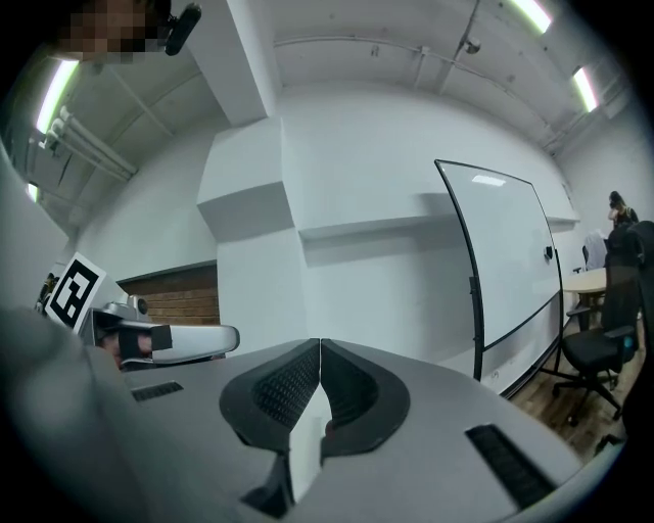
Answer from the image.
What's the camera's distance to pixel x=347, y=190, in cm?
71.3 cm
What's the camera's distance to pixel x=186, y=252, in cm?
72.7 cm
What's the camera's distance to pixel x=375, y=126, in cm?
80.3 cm
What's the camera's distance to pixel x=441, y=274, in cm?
77.7 cm
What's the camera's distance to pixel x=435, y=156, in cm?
74.8 cm
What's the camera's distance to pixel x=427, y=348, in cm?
71.1 cm
